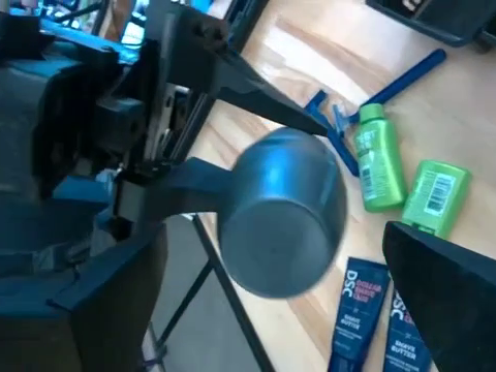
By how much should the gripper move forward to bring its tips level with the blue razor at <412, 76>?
Close to 22.5 centimetres.
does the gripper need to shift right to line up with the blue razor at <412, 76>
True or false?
true
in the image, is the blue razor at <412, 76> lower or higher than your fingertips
In the image, the blue razor at <412, 76> appears higher than the fingertips.
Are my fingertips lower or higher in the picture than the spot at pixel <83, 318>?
The fingertips are higher in the picture.
